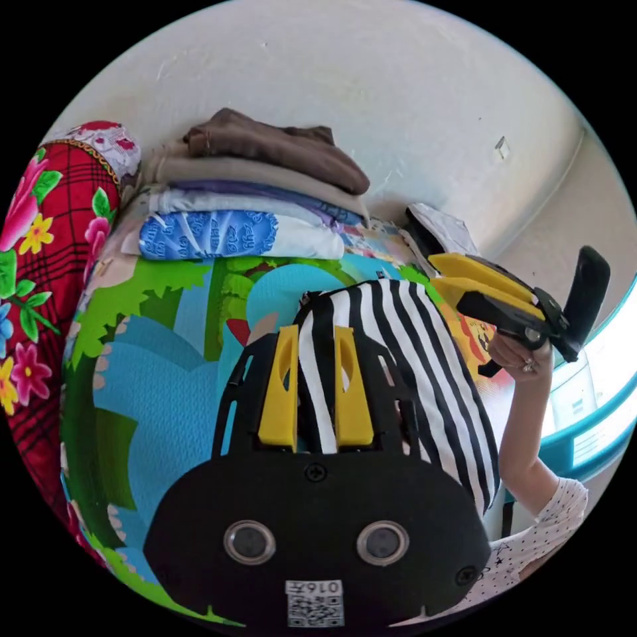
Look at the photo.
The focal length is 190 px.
striped shirt (x, y)	(405, 371)
larger camera distance the point at (384, 328) or the point at (388, 197)	point at (388, 197)
